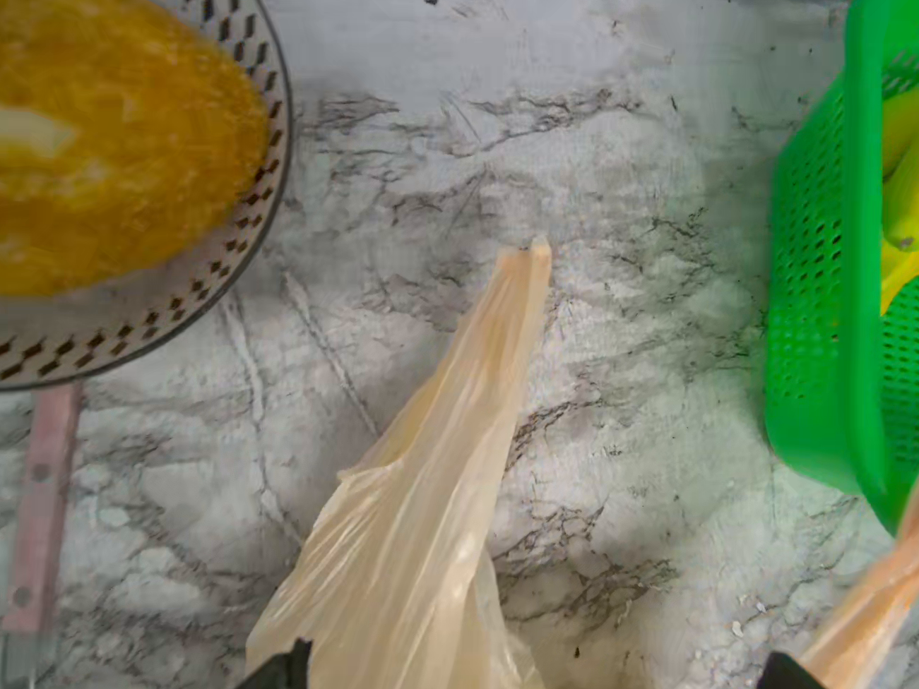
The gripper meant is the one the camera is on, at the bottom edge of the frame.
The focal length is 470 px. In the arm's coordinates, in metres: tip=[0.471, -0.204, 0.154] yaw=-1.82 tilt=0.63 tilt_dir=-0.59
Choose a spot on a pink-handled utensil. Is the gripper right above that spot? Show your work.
Pink-handled utensil: at (40, 502)
Going straight down, the gripper lands at: (451, 552)
Error right in the picture ≈ -0.167 m
Error up in the picture ≈ 0.025 m
Picture right, in the arm's axes = (cos(yaw), sin(yaw)) = (cos(-1.82), sin(-1.82)) = (-0.247, -0.969)
Picture up, in the arm's axes = (-sin(yaw), cos(yaw)) = (0.969, -0.247)
Move = error right × picture right + error up × picture up = -0.167 × (-0.247, -0.969) + 0.025 × (0.969, -0.247) = (0.065, 0.156) m
Target = tip + move = (0.471, -0.204) + (0.065, 0.156) = (0.536, -0.048) m
Distance to move = √(0.065² + 0.156²) = 0.169 m
Lined up (within 0.02 m)? 0.169 ≥ 0.02, so no
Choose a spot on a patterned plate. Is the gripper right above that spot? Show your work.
Patterned plate: at (135, 344)
Going straight down, the gripper lands at: (451, 552)
Error right in the picture ≈ -0.123 m
Error up in the picture ≈ 0.082 m
Picture right, in the arm's axes = (cos(yaw), sin(yaw)) = (cos(-1.82), sin(-1.82)) = (-0.247, -0.969)
Picture up, in the arm's axes = (-sin(yaw), cos(yaw)) = (0.969, -0.247)
Move = error right × picture right + error up × picture up = -0.123 × (-0.247, -0.969) + 0.082 × (0.969, -0.247) = (0.110, 0.099) m
Target = tip + move = (0.471, -0.204) + (0.110, 0.099) = (0.581, -0.105) m
Distance to move = √(0.110² + 0.099²) = 0.148 m
Lined up (within 0.02 m)? 0.148 ≥ 0.02, so no
